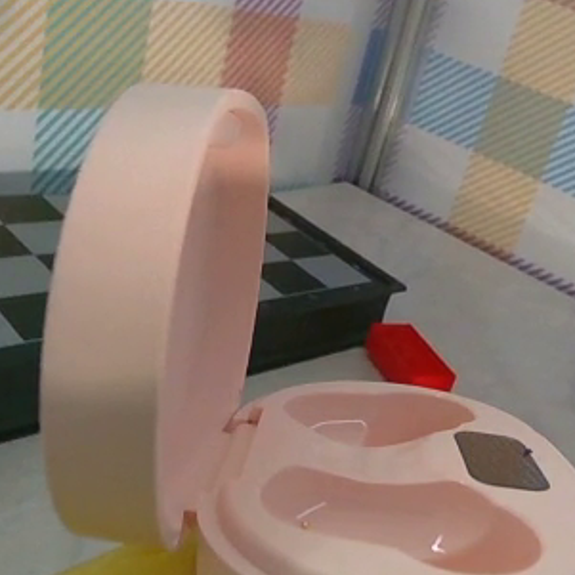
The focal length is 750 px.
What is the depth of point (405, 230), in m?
0.766
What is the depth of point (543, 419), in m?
0.506
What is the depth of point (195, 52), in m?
0.625
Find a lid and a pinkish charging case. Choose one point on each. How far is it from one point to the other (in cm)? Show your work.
Lid: at (159, 256), depth ≈ 5.3 cm
Pinkish charging case: at (415, 572), depth ≈ 5.6 cm
Gap in the image plane ≈ 3.0 cm
Depth gap = 5.6 - 5.3 = 0.3 cm
Total distance = √(gap in the image plane² + depth gap²) = √(3.0² + 0.3²) = 3.0 cm
